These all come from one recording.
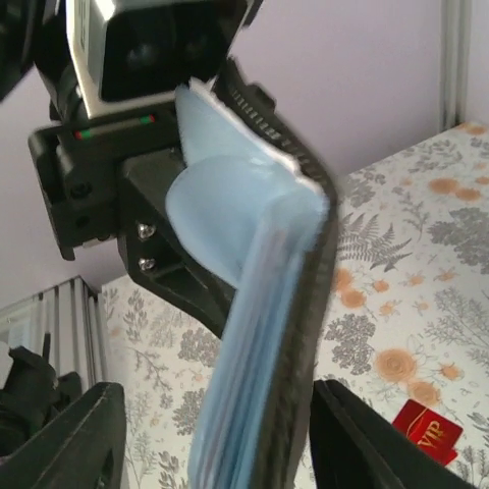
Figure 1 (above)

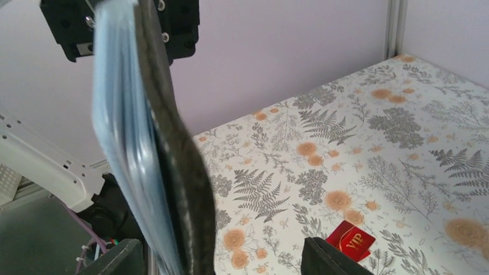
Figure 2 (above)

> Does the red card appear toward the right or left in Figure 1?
right
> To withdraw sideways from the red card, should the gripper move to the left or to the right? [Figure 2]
left
